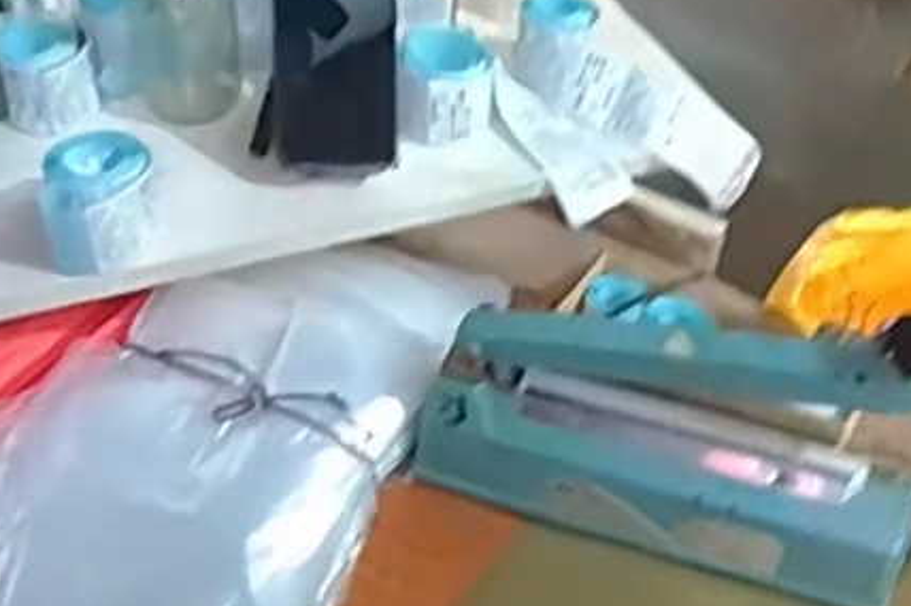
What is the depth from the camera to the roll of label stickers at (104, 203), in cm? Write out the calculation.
Edge pixels: (96, 129), (96, 275)
Physical size across the line of sight ≈ 9.0 cm
Size in pixels = 275 − 129 = 146 px
Focal length ≈ 1190 px
Distance = focal length × physical size / size in pixels = 1190 × 9.0 / 146 = 73.4 cm
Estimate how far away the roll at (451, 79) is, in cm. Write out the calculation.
Edge pixels: (446, 25), (446, 146)
Physical size across the line of sight ≈ 8.6 cm
Size in pixels = 146 − 25 = 121 px
Distance = focal length × physical size / size in pixels = 1190 × 8.6 / 121 = 84.6 cm
